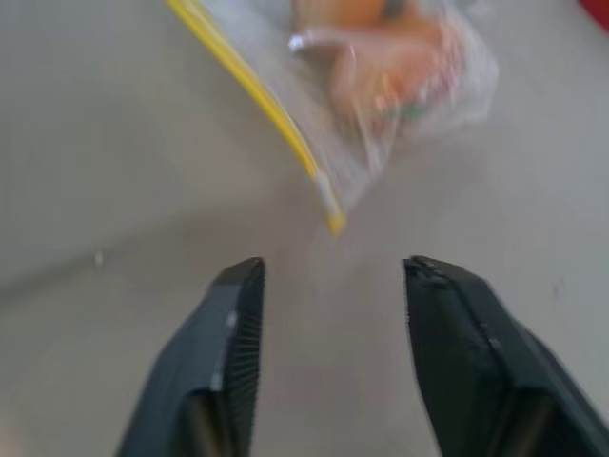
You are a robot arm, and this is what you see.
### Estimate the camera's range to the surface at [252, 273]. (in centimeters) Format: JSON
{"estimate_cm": 8.4}

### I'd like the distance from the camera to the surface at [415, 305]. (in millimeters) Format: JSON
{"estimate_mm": 87}

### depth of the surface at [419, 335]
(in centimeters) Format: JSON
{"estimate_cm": 8.5}

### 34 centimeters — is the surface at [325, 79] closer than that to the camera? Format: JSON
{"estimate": true}

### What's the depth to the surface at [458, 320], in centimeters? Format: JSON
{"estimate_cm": 6.6}

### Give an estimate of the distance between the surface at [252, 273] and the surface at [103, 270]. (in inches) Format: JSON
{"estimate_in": 2.1}

